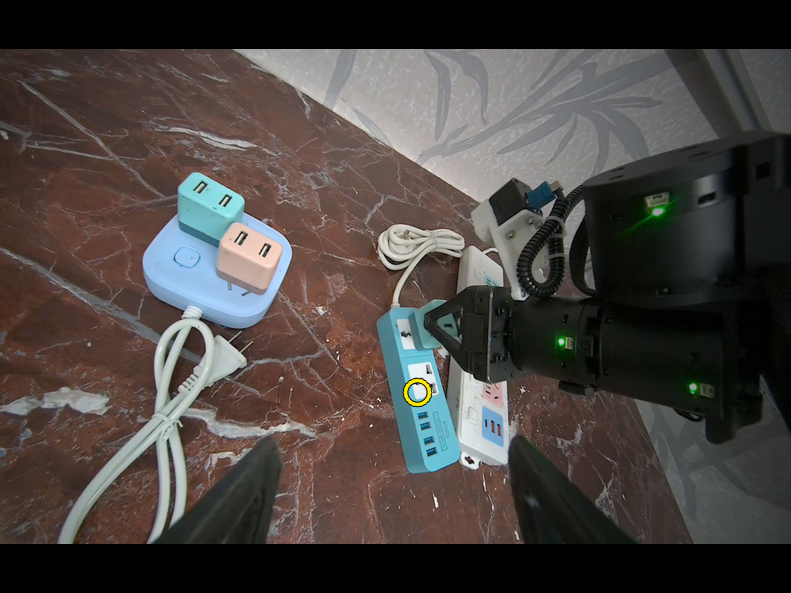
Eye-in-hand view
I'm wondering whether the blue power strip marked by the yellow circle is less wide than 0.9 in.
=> no
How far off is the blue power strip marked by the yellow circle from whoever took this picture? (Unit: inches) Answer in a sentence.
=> The z-distance from the camera to the blue power strip marked by the yellow circle is 11.4 in.
